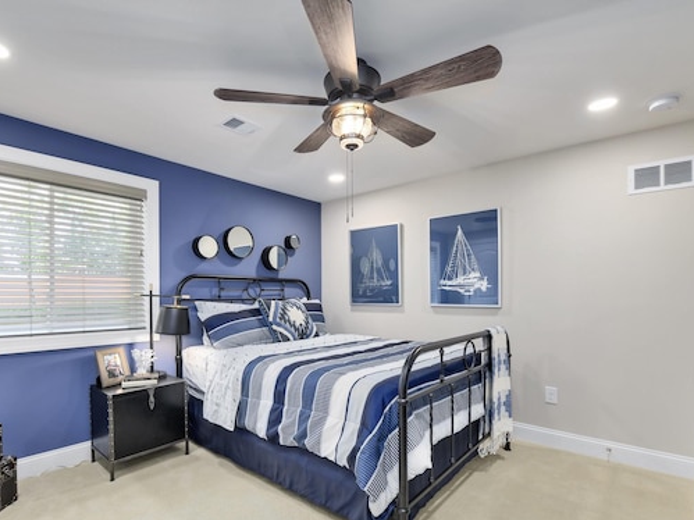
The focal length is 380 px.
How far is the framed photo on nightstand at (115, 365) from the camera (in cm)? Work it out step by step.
Opposite edges: (109, 347), (116, 385)
True size ≈ 29.9 cm
Apparent size = sqrt((116 - 109)^2 + (385 - 347)^2) = 39 px
Depth = focal length * true size / apparent size = 380 * 29.9 / 39 = 291.3 cm
